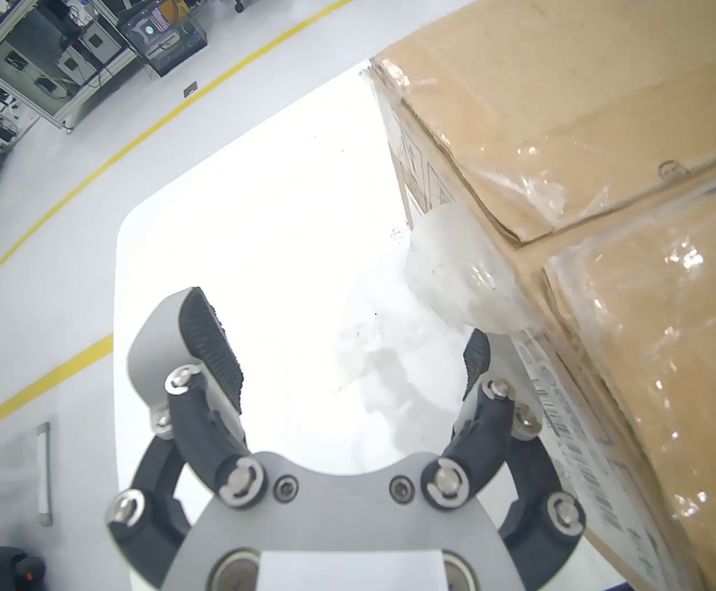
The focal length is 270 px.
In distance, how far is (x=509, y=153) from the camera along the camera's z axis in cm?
9.2

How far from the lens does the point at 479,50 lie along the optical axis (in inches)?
4.36

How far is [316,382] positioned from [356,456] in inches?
2.81

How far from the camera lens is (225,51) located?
175.2cm

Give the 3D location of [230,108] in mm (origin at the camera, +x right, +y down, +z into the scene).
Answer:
(-741, -1088, 1509)

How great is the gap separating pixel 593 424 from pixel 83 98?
11.882 feet

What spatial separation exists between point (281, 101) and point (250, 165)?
1346 mm

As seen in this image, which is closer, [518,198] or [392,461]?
[518,198]

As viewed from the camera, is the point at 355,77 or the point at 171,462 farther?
the point at 355,77

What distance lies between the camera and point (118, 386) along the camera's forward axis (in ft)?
1.072

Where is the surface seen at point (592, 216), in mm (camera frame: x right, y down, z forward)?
(69, -23, 79)

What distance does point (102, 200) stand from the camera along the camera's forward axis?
161.6 centimetres

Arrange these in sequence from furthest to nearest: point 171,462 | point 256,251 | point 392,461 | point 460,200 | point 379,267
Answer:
point 256,251 → point 379,267 → point 392,461 → point 460,200 → point 171,462

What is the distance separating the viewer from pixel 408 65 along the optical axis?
0.119m

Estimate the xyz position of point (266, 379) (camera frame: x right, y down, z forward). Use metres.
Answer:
(-0.093, 0.085, 0.270)

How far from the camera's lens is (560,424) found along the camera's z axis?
0.319 feet

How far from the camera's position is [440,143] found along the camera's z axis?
101 millimetres

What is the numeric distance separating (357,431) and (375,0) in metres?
2.206

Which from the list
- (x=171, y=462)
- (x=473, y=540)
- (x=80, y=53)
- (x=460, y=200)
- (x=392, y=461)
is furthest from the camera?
(x=80, y=53)

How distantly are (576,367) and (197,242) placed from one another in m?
0.414

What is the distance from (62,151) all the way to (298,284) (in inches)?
133.40

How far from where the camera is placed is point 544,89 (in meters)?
0.096

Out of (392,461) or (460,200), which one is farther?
(392,461)
